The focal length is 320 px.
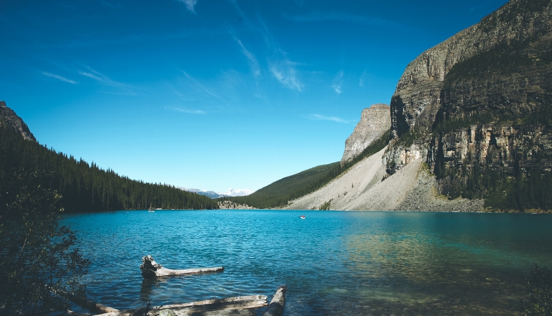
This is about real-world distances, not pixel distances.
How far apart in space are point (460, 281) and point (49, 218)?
2435cm

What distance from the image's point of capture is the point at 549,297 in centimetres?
1173

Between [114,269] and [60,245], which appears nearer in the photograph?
[60,245]

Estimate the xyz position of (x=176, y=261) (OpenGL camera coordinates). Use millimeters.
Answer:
(-9124, -9493, -29266)

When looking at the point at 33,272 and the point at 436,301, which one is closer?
the point at 33,272

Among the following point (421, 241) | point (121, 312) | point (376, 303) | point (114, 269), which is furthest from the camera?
point (421, 241)

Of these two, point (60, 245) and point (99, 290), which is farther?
point (99, 290)

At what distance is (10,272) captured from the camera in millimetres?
10117

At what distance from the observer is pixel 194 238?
4912 cm

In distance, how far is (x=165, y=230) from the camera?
6241 centimetres

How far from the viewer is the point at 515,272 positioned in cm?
2500

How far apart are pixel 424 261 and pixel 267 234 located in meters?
31.4

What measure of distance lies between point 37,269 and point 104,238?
3942cm

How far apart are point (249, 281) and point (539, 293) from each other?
1584cm

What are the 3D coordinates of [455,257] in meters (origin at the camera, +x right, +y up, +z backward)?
(18.02, -9.98, -32.19)

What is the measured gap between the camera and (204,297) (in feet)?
58.5

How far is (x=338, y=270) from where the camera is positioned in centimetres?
2564

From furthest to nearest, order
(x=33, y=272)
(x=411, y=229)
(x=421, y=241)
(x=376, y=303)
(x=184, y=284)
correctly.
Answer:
(x=411, y=229)
(x=421, y=241)
(x=184, y=284)
(x=376, y=303)
(x=33, y=272)

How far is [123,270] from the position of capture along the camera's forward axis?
992 inches

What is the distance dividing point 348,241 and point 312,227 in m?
30.5

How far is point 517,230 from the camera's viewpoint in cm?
6169

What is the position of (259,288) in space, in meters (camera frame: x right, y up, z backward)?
(-1.09, -8.35, -20.52)

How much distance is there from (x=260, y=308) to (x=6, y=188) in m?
11.8
